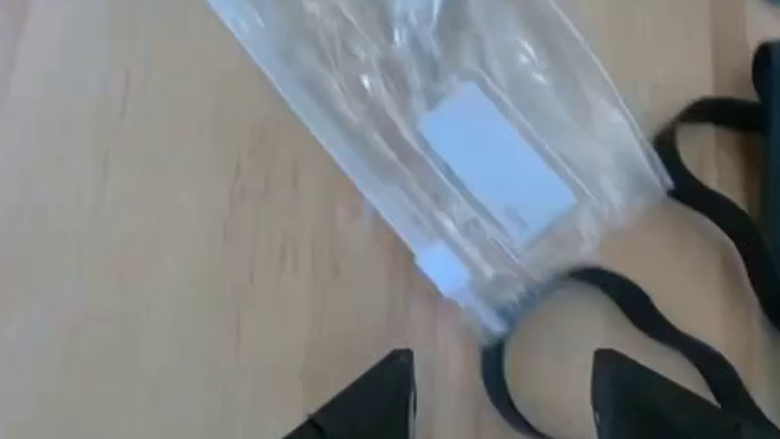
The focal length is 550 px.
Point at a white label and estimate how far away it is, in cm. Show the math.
Location: (500, 166)
Edges: (443, 100), (549, 224)
Apparent size = √((549 − 443)² + (224 − 100)²) = 163 px
Physical size ≈ 5.3 cm
Depth = focal length × physical size / apparent size = 550 × 5.3 / 163 = 17.9 cm
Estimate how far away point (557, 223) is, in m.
0.177
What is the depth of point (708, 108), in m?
0.191
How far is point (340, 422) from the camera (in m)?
0.073
